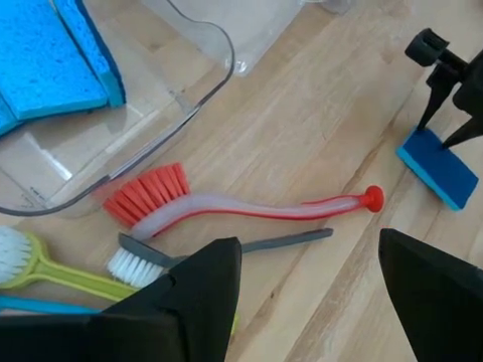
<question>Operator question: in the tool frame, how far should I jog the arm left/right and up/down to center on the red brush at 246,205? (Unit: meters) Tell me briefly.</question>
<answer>You'd move 0.039m to the left and 0.063m down.</answer>
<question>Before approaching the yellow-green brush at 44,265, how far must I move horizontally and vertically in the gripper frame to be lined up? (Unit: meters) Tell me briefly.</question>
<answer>You'd move 0.172m to the left and 0.075m down.</answer>
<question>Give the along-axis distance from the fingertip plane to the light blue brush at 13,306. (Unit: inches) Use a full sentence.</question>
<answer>Measured along the approach axis, the fingertips are short of the light blue brush at 13,306 by 3.1in.</answer>
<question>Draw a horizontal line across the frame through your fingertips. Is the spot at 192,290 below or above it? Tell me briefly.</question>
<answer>In the frame, the spot at 192,290 is below the fingertips.</answer>
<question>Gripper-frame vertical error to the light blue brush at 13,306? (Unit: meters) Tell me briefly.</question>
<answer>Move 0.096m down.</answer>
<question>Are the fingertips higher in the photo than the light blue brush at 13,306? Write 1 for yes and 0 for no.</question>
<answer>1.</answer>
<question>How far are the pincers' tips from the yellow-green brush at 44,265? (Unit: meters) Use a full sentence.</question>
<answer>From the end effector fingertips to the yellow-green brush at 44,265 it is 0.210m.</answer>
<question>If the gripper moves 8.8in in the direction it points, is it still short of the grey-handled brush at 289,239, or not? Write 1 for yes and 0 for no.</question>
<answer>0</answer>
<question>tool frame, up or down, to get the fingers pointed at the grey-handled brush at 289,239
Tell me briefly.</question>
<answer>Shift down.</answer>
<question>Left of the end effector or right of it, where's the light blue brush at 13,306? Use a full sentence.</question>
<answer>Horizontally, the light blue brush at 13,306 is offset from the gripper to the left.</answer>
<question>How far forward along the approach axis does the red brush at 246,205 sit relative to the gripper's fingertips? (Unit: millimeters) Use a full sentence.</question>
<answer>Counting only the direction the gripper points, the red brush at 246,205 is ahead of the jaw tips by 174mm.</answer>
